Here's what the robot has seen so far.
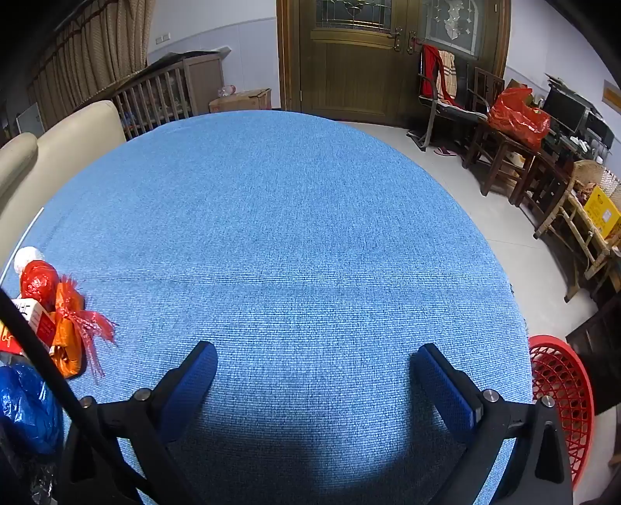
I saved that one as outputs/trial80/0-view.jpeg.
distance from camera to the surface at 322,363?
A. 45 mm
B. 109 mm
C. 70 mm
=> B. 109 mm
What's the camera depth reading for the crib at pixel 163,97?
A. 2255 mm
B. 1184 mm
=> B. 1184 mm
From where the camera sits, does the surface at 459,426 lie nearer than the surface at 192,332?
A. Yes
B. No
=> A. Yes
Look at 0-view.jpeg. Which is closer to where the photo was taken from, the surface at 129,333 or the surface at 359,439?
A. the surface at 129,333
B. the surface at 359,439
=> B. the surface at 359,439
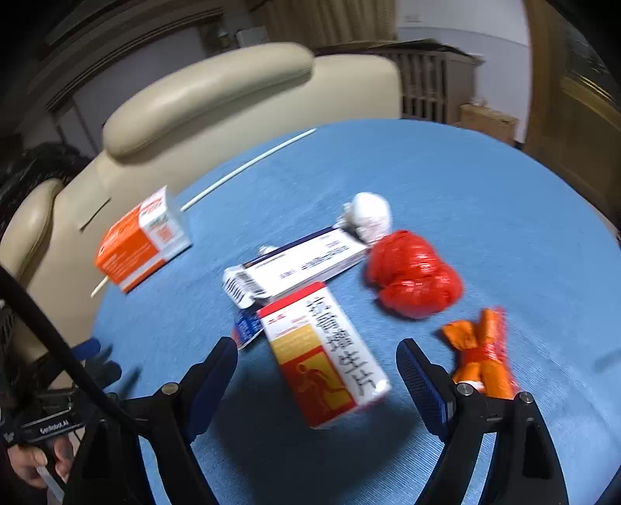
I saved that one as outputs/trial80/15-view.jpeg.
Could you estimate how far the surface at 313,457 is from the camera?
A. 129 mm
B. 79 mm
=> A. 129 mm
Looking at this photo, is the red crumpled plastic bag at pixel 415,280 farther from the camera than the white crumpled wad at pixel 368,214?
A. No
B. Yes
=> A. No
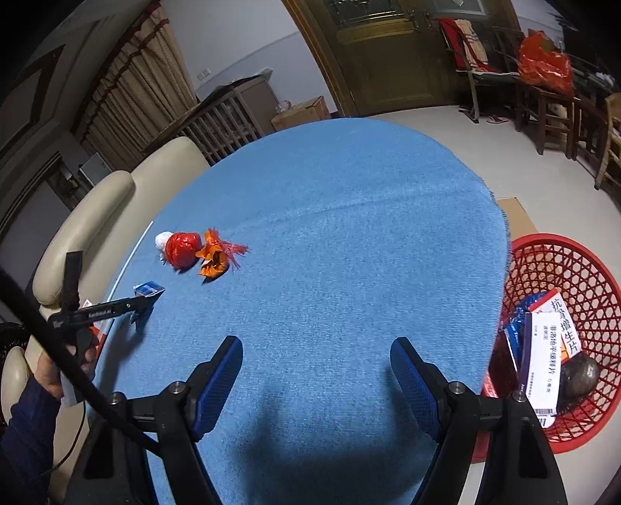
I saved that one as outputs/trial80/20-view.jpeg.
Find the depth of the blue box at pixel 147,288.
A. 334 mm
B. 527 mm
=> A. 334 mm
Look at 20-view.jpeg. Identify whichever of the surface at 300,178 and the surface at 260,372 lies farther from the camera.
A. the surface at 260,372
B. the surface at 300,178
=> B. the surface at 300,178
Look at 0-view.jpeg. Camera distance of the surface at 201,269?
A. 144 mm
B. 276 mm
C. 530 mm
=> A. 144 mm
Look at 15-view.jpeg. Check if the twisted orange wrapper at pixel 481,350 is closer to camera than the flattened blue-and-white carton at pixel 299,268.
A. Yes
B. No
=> A. Yes
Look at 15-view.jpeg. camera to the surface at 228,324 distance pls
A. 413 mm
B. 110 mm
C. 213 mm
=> C. 213 mm
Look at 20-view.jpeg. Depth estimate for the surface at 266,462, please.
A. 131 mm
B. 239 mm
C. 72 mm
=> A. 131 mm
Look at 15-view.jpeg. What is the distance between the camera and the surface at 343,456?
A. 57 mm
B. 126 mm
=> B. 126 mm
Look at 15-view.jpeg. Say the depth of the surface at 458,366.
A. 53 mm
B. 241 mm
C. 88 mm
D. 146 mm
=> D. 146 mm
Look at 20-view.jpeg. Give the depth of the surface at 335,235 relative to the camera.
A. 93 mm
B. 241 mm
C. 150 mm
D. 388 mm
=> B. 241 mm
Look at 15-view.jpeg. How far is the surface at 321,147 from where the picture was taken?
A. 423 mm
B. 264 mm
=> A. 423 mm
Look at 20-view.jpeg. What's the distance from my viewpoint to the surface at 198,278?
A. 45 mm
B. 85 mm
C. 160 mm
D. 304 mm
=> D. 304 mm
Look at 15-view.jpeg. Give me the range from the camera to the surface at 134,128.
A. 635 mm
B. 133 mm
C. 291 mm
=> C. 291 mm
